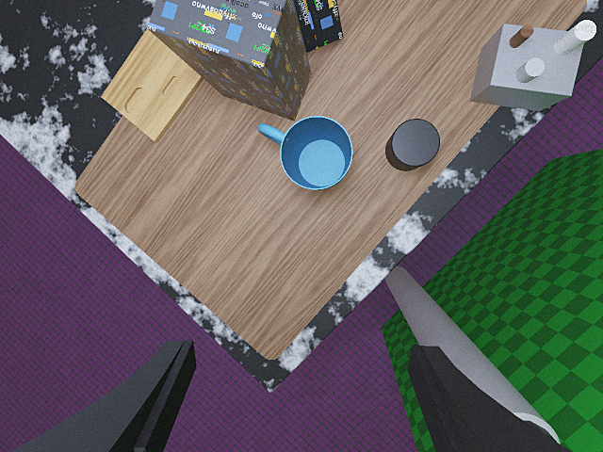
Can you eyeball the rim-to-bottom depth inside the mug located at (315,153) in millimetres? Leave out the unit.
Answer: 87
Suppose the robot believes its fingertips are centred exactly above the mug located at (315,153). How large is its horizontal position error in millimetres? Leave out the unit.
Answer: 87
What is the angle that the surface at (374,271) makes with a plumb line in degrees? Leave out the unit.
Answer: 90
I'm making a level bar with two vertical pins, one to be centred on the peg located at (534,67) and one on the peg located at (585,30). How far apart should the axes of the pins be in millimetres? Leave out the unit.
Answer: 42
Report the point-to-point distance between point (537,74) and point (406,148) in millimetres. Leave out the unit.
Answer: 131
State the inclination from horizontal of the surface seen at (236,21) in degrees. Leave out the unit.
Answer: 0
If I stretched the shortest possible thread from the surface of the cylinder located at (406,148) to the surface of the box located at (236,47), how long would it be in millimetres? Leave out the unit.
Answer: 114
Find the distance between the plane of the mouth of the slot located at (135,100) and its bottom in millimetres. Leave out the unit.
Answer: 4
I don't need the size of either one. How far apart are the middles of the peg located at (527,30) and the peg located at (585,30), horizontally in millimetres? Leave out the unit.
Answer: 44
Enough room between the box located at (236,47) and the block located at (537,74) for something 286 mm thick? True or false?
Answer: false
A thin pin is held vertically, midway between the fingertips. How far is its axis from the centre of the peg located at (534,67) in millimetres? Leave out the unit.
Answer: 247
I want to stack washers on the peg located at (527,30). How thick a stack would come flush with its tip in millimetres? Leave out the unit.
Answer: 22
